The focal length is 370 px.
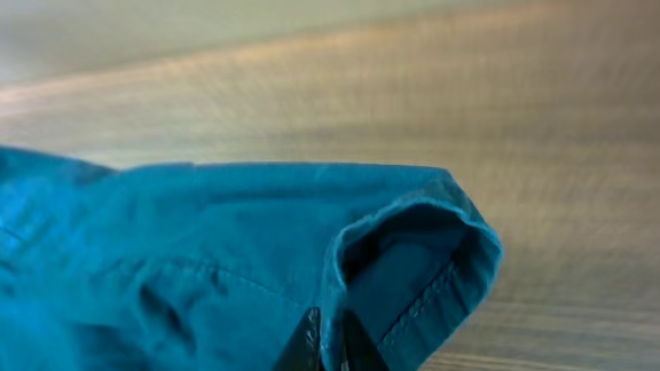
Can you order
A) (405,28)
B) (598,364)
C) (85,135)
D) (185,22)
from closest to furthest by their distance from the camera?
(598,364) < (405,28) < (185,22) < (85,135)

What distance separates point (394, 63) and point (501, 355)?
20.0cm

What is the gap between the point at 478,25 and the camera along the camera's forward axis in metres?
0.266

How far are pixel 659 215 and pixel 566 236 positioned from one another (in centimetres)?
4.6

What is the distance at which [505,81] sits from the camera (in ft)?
0.797

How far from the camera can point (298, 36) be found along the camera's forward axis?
0.310 meters

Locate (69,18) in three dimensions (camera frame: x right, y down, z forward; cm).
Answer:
(-21.4, -13.7, 30.8)

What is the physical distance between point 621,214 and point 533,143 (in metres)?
0.059

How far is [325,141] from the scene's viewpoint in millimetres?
261

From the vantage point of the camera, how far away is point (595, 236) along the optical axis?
192 mm

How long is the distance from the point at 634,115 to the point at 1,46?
0.502m

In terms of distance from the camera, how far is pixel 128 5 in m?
0.292

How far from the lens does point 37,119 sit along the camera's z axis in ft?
1.183

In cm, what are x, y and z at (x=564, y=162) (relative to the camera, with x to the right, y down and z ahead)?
(13.6, -1.4, 21.2)

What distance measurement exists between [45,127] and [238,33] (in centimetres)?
20.9

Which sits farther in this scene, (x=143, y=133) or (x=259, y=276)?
(x=143, y=133)

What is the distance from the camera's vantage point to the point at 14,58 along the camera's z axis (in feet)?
1.179

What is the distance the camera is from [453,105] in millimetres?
246

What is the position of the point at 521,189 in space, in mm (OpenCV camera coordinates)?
(111, 2, 212)

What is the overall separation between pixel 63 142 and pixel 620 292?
425 mm

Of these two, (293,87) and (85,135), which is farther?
(85,135)

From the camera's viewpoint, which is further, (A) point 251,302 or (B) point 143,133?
(B) point 143,133

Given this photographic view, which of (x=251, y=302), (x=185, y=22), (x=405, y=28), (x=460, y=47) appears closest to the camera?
(x=251, y=302)
